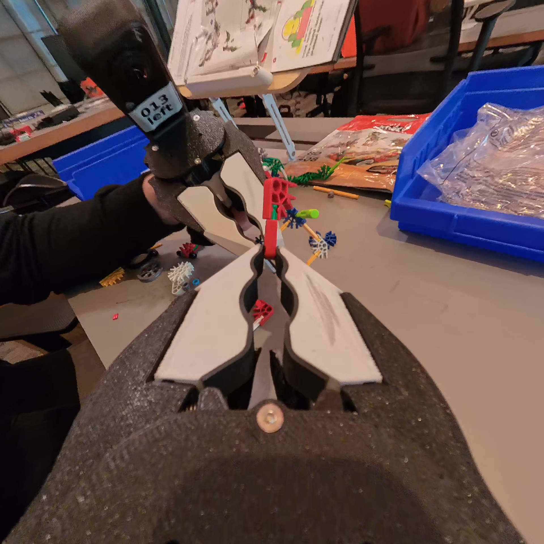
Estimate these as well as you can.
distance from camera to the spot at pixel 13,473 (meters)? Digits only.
0.233
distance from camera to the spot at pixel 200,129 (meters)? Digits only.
0.193
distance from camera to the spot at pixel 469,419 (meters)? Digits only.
0.164
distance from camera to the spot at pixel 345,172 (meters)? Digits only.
0.397
